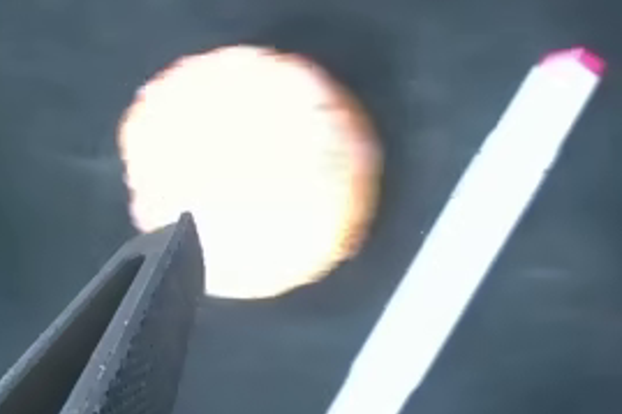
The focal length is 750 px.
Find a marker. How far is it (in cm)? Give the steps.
Position in the image: (458, 246)
Opposite edges: (430, 231), (489, 267)
Span in pixels = √((489 - 430)² + (267 - 231)²) = 69 px
Actual span ≈ 2.4 cm
Distance = focal length × actual span / span in pixels = 750 × 2.4 / 69 = 26.1 cm
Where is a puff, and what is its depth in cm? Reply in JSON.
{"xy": [250, 165], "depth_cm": 23.4}
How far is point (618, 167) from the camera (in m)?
0.245
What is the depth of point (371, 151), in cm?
25.6
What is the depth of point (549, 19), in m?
0.239
